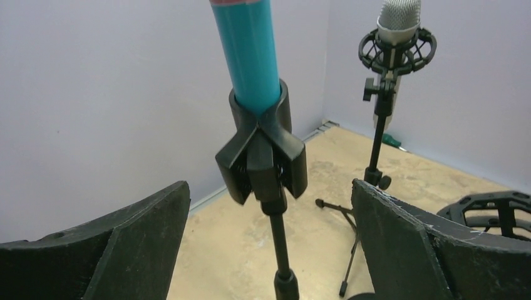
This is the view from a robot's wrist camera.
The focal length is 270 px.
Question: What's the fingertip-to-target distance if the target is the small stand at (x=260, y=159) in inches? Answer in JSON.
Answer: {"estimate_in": 1.0}

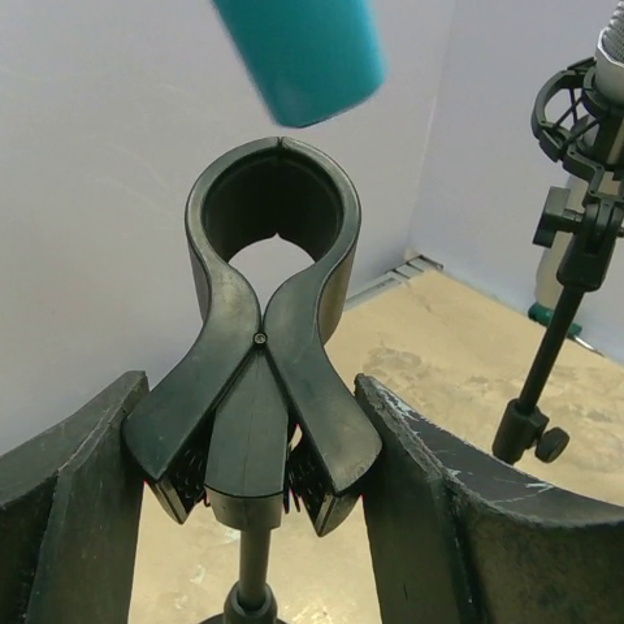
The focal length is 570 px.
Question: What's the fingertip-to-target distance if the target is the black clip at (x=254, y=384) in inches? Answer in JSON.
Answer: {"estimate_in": 1.2}

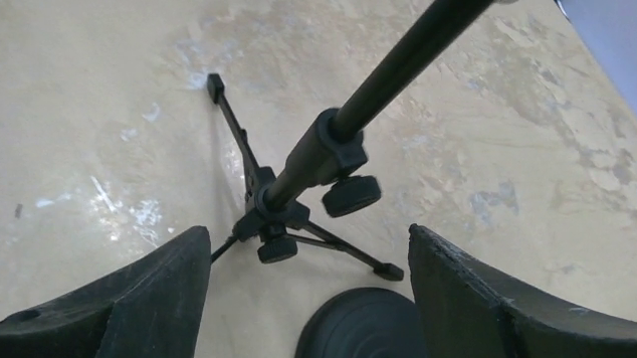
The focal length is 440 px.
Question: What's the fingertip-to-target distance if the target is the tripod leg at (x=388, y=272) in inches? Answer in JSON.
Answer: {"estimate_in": 7.1}

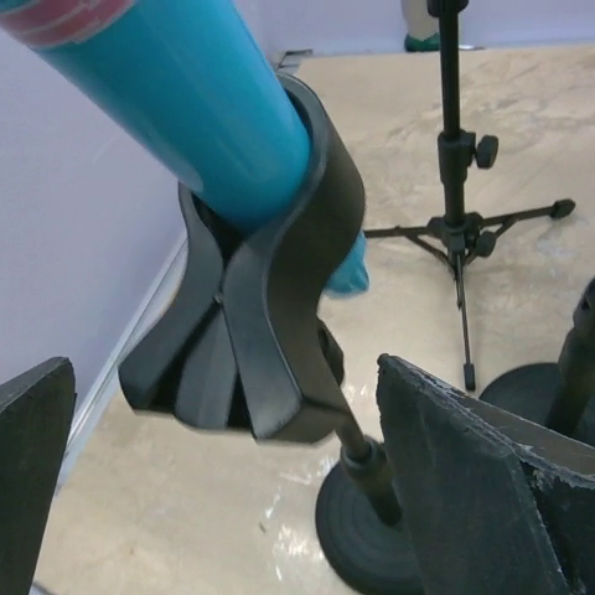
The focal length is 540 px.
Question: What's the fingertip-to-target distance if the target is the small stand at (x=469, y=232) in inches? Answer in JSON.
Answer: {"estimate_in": 13.5}

